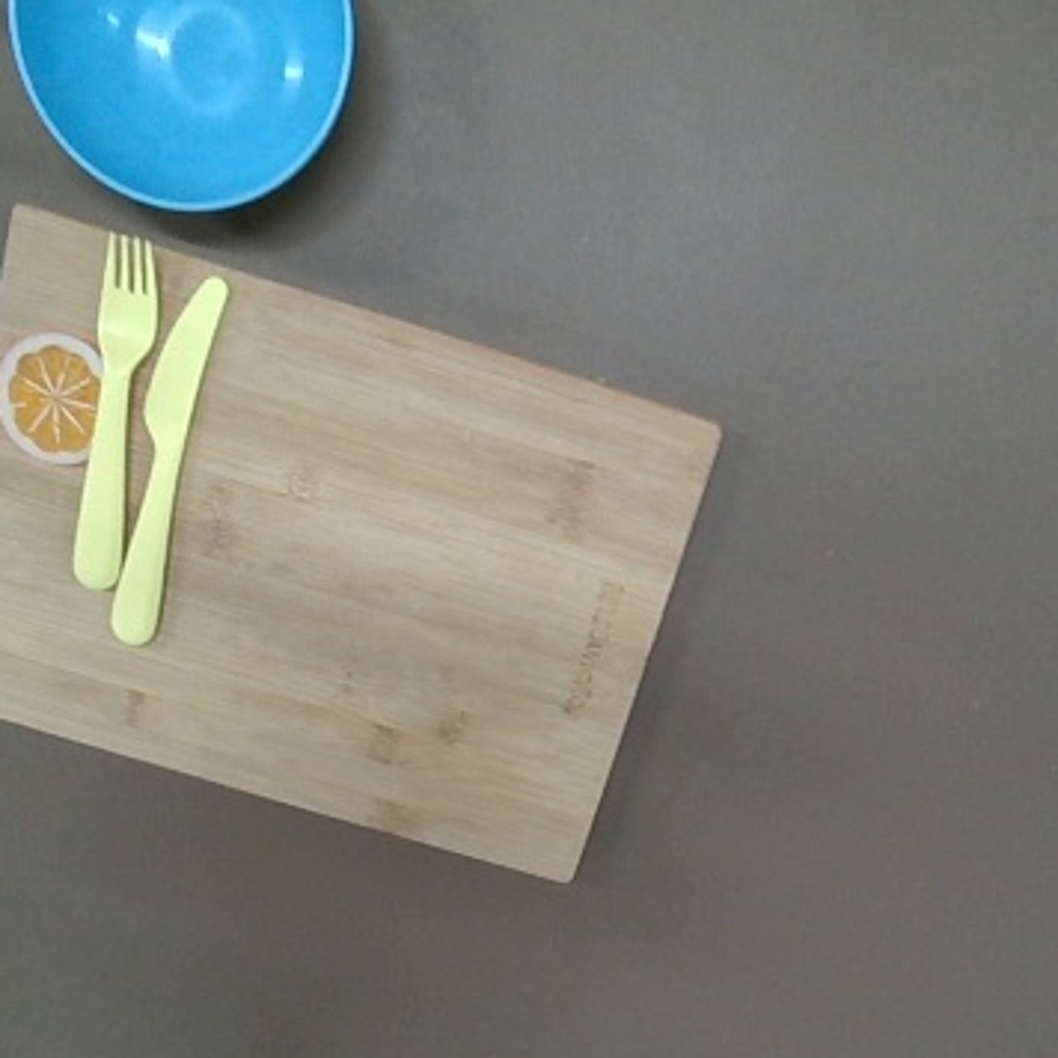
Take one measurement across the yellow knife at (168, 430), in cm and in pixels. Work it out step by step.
True span ≈ 16.6 cm
Edge pixels: (125, 639), (199, 287)
Span in the image = sqrt((199 - 125)^2 + (639 - 287)^2) = 360 px
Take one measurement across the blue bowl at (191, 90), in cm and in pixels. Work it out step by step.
True span ≈ 12.6 cm
Edge pixels: (31, 92), (346, 92)
Span in the image = 346 - 31 = 315 px
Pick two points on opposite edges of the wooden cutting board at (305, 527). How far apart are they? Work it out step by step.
True span ≈ 23.7 cm
Edge pixels: (228, 784), (370, 314)
Span in the image = sqrt((370 - 228)^2 + (784 - 314)^2) = 491 px
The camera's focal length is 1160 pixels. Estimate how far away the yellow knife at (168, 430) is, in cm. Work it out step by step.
Depth = focal length * true span / span in the image = 1160 * 16.6 / 360 = 53.5 cm
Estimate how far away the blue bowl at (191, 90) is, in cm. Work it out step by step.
Depth = focal length * true span / span in the image = 1160 * 12.6 / 315 = 46.4 cm
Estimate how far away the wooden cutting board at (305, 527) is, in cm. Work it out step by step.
Depth = focal length * true span / span in the image = 1160 * 23.7 / 491 = 56.0 cm
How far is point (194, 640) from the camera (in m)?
0.556
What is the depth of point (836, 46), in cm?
49.5
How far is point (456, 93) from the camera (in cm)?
50.3
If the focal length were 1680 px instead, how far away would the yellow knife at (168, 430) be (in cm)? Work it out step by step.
Depth = focal length * true span / span in the image = 1680 * 16.6 / 360 = 77.5 cm
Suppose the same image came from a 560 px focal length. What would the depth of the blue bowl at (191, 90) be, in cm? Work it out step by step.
Depth = focal length * true span / span in the image = 560 * 12.6 / 315 = 22.4 cm
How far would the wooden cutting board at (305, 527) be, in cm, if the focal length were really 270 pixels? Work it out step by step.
Depth = focal length * true span / span in the image = 270 * 23.7 / 491 = 13.0 cm
